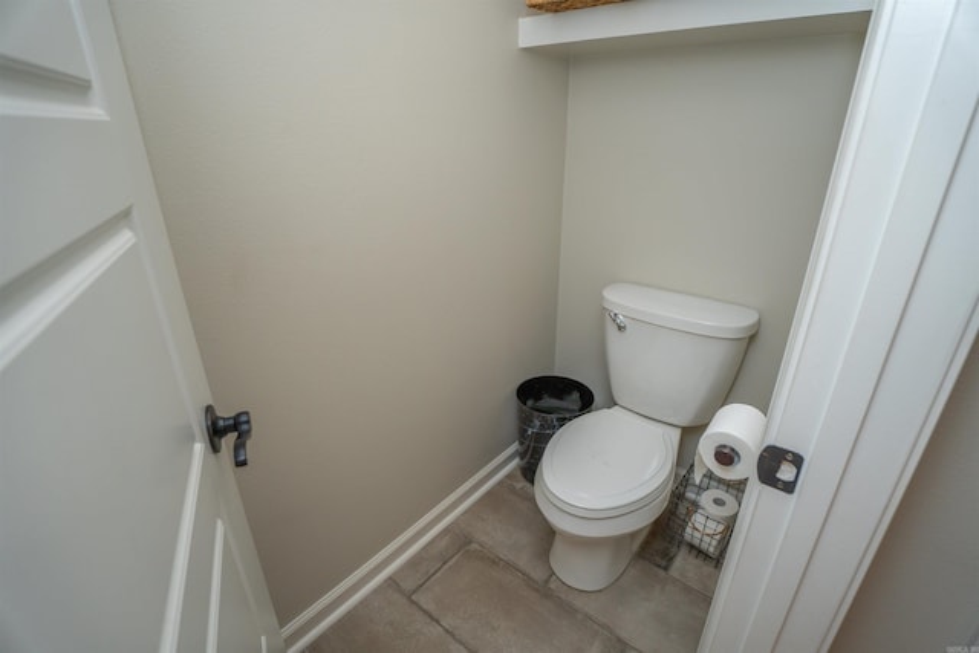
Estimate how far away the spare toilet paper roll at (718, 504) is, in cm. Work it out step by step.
Endpoints: (698, 504), (738, 504)
Real size ≈ 11.3 cm
Apparent size = 738 − 698 = 40 px
Focal length ≈ 440 px
Distance from the camera = focal length × real size / apparent size = 440 × 11.3 / 40 = 124.3 cm
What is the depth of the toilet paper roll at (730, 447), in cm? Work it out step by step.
Endpoints: (730, 403), (730, 481)
Real size ≈ 14.0 cm
Apparent size = 481 − 403 = 78 px
Distance from the camera = focal length × real size / apparent size = 440 × 14.0 / 78 = 79.0 cm
